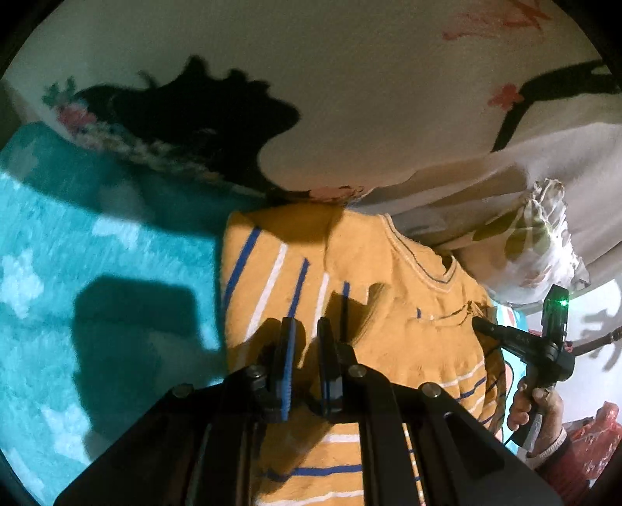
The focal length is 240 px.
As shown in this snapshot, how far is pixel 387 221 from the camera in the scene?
25.0cm

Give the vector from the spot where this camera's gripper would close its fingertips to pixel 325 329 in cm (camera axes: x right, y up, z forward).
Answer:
(0.8, 0.3, -2.3)

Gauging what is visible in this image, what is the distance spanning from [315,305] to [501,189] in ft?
0.80

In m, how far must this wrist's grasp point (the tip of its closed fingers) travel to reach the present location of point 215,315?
0.06

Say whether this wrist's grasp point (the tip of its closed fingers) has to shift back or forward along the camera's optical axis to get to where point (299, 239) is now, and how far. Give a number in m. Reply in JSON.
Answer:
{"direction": "forward", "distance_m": 0.041}

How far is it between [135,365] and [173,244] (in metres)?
0.08

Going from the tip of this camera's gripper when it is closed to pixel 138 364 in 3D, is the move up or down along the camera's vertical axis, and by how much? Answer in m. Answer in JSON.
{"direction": "down", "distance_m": 0.025}

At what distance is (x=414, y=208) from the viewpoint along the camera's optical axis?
0.28m

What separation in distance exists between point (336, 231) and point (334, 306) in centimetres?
6.5

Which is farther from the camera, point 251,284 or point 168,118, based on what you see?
point 251,284

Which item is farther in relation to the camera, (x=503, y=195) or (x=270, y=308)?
(x=503, y=195)

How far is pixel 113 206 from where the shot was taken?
0.392ft

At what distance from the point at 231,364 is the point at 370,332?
8.5cm

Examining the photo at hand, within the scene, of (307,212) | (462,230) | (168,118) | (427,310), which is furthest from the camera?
(462,230)

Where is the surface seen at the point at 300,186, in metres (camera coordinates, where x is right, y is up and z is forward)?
(-0.004, 0.044, 0.136)

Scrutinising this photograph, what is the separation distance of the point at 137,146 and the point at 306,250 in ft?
0.42

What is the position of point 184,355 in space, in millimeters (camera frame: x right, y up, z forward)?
(-72, -55, 119)

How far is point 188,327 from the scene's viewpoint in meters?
0.13

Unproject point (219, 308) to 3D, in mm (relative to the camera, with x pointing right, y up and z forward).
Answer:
(-55, -30, 141)

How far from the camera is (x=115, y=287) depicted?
0.359ft

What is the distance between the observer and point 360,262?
7.85 inches

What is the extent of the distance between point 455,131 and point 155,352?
0.609ft

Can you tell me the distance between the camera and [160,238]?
0.436ft

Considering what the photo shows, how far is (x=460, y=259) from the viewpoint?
302 mm

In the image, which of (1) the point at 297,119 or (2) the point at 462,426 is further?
(1) the point at 297,119

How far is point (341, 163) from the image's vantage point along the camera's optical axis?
107 mm

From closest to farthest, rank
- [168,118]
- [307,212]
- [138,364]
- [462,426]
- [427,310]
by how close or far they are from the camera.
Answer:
[462,426]
[168,118]
[138,364]
[307,212]
[427,310]
